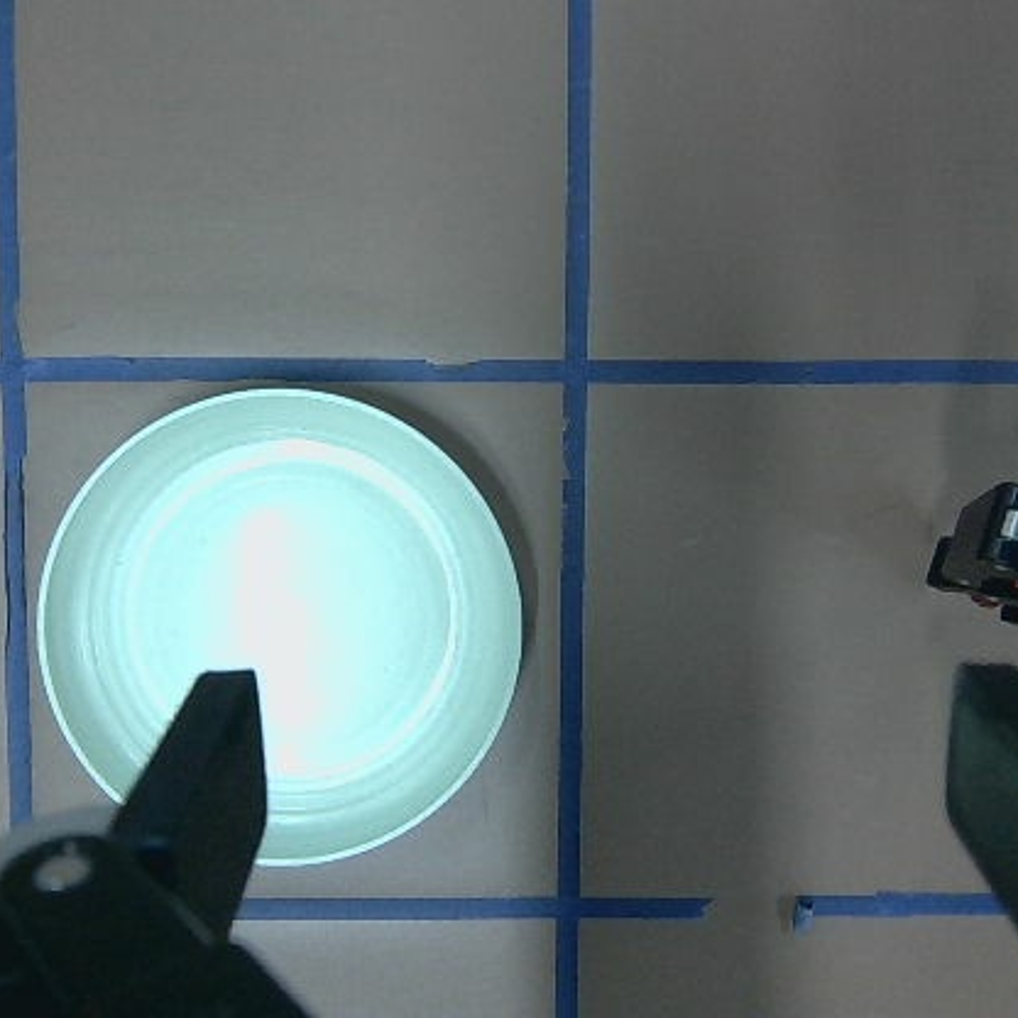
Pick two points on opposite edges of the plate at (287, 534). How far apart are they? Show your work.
Real span ≈ 19.9 cm
Opposite edges: (61, 523), (503, 715)
Span in the image = √((503 − 61)² + (715 − 523)²) = 482 px
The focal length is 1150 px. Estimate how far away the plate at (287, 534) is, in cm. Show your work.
Depth = focal length × real span ÷ span in the image = 1150 × 19.9 ÷ 482 = 47.5 cm
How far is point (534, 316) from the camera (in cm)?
48.6
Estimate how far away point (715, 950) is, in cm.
50.8
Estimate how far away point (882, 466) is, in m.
0.493
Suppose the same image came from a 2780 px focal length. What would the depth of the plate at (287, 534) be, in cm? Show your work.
Depth = focal length × real span ÷ span in the image = 2780 × 19.9 ÷ 482 = 114.8 cm
